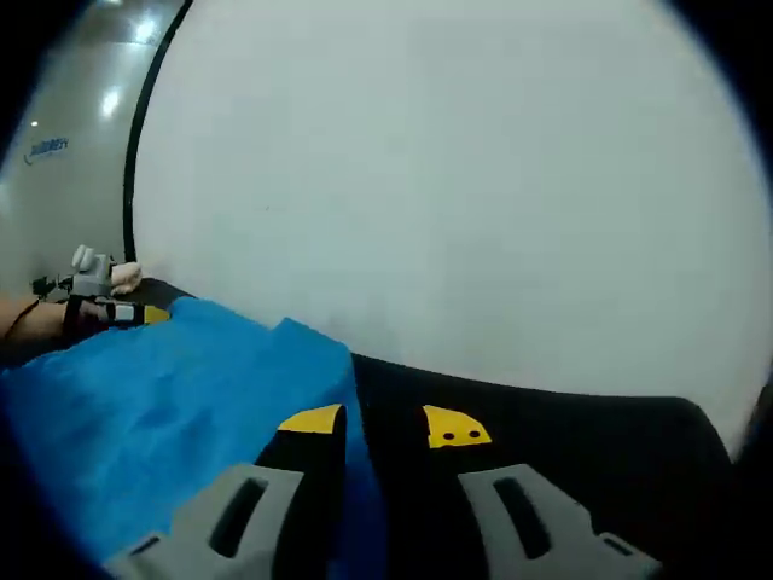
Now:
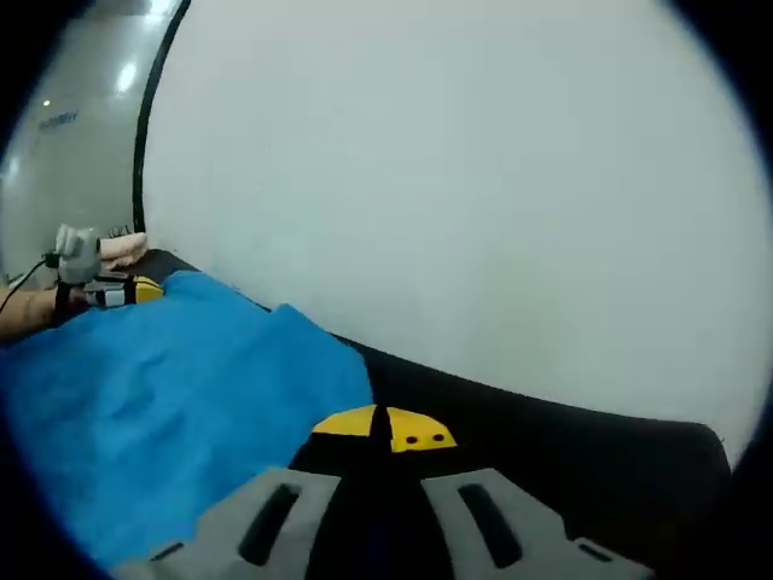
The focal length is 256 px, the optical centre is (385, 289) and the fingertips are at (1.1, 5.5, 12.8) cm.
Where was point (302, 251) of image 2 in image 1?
[291, 274]
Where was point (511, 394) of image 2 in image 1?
[501, 386]
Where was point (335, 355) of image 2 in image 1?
[329, 358]
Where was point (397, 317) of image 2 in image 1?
[380, 326]
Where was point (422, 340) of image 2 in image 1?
[403, 344]
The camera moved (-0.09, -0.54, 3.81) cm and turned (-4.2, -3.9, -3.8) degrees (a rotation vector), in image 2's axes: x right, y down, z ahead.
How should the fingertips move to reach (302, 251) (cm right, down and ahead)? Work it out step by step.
In image 1: (291, 274)
Lens distortion: small
With the camera's turn undone = (291, 274) rotated by (4.2, 3.9, 3.8) degrees = (311, 250)
Shift in x = 311 − 302 = 9 px, too small to triangulate
Estimated depth ≈ 24.1 cm
Right of the camera ≈ -8.1 cm
Down from the camera ≈ -3.7 cm
Offset = (right, down, depth) − fingertips = (-8.1, -3.7, 24.1) − (1.1, 5.5, 12.8) = (-9.2, -9.2, 11.3) cm
Is that point where the fingertips would close? no
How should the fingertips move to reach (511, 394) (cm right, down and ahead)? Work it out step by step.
In image 1: (501, 386)
Lens distortion: too large to triangulate
Estimated depth ≈ 16.9 cm
Right of the camera ≈ 9.8 cm
Down from the camera ≈ 8.1 cm
Offset = (right, down, depth) − fingertips = (9.8, 8.1, 16.9) − (1.1, 5.5, 12.8) = (8.7, 2.6, 4.1) cm
Is that point where the fingertips would close? no
